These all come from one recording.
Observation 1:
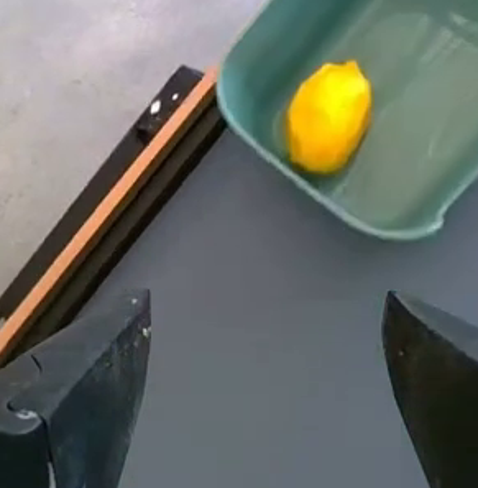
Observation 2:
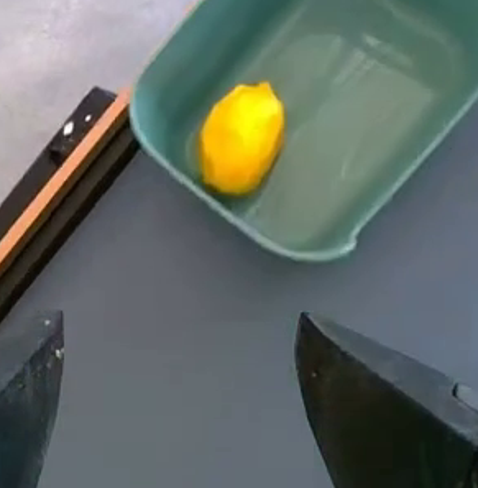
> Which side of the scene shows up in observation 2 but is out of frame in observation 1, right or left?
right
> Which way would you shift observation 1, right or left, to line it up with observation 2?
left
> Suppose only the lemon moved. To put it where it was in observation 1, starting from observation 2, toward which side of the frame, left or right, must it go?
right
